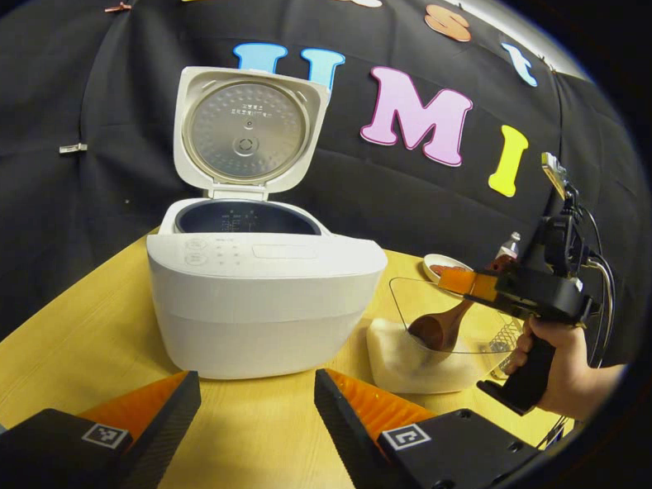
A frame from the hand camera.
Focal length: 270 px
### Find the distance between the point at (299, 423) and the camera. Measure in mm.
221

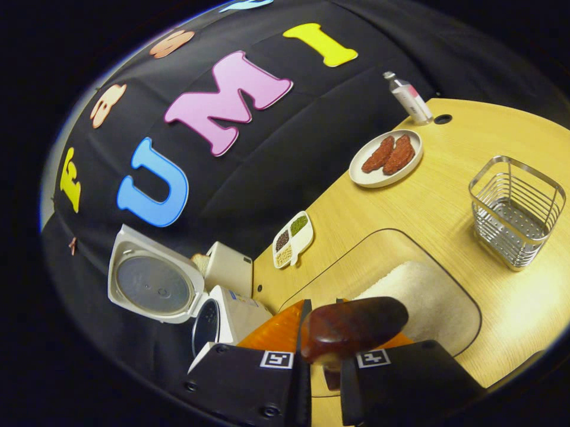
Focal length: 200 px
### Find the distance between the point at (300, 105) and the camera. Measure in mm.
516

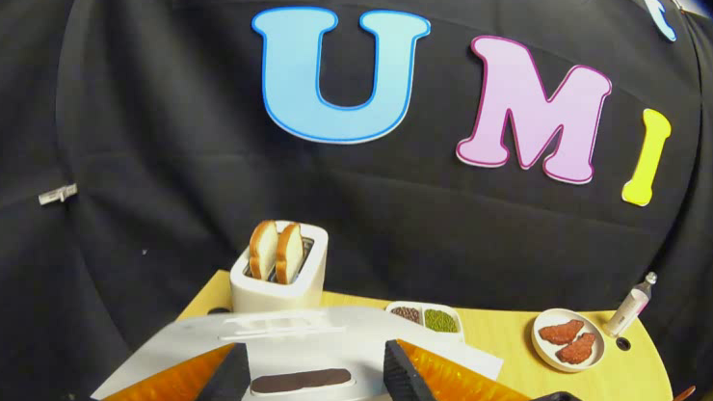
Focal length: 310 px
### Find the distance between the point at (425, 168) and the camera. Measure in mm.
587

